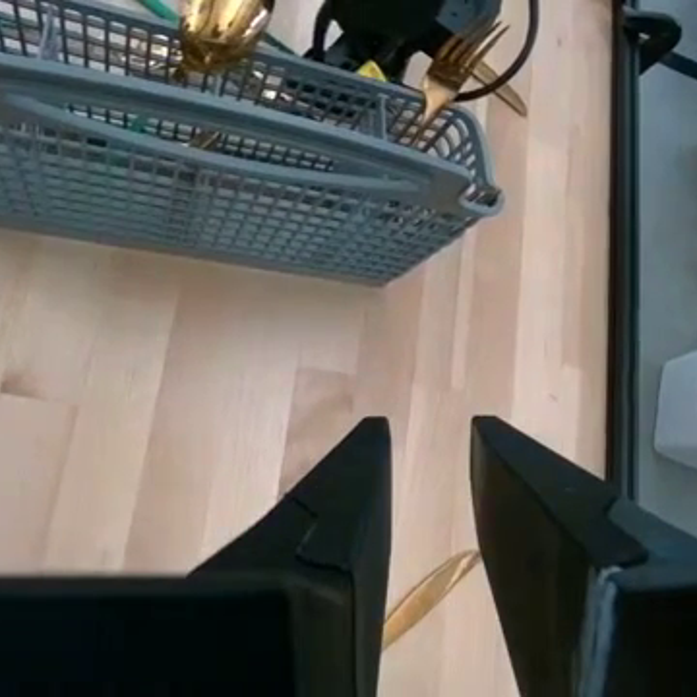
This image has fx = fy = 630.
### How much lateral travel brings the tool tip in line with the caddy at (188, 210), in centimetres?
left 11.9

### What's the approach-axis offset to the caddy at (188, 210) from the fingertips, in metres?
0.284

